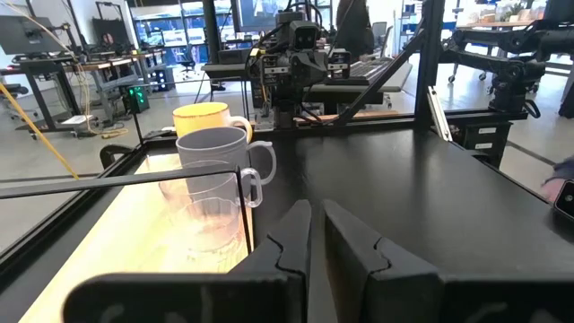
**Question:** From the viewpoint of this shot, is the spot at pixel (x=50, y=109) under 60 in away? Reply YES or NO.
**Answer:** NO.

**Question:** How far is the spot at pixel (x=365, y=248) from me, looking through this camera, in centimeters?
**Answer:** 6.8 cm from the camera.

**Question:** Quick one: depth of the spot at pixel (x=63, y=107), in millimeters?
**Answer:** Depth: 3838 mm.

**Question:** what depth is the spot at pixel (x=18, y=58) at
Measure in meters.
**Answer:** It's 3.425 m away.

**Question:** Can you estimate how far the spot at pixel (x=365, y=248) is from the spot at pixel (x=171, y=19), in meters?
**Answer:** Looks like 5.050 m.

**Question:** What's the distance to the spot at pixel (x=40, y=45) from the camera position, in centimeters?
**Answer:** 346.8 cm or so.

